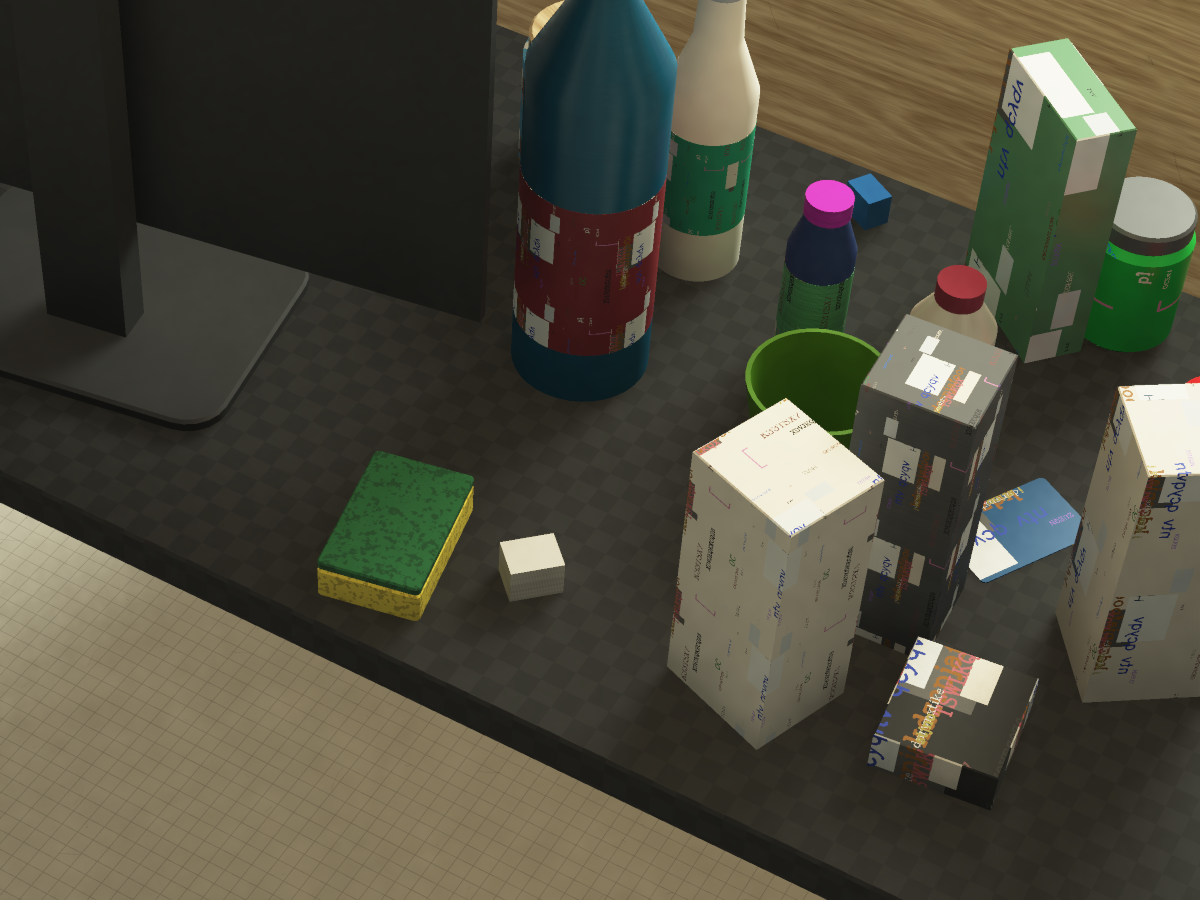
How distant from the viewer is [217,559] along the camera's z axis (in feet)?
5.27

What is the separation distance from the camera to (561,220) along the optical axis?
1.61 meters

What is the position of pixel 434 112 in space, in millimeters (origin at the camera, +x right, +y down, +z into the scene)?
(-93, -189, 1535)

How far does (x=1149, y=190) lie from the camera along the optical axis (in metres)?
1.74

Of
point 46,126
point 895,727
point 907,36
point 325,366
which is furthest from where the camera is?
point 907,36

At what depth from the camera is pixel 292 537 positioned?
162.1cm

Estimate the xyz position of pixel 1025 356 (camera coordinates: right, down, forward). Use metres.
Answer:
(0.273, -0.060, 1.757)

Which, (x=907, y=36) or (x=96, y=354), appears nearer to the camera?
(x=96, y=354)

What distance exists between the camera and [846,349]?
1.66 metres

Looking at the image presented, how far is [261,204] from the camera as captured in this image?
1.63 m

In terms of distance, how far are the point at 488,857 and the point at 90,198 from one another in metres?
1.00

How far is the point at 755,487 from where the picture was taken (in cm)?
142.5

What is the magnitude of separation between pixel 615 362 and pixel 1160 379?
1.169 feet

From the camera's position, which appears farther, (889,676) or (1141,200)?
(1141,200)

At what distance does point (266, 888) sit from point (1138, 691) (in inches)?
42.67

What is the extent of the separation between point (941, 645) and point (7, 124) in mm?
643

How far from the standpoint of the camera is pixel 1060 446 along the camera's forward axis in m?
1.71

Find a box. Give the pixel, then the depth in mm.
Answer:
(953, 723), 1514 mm
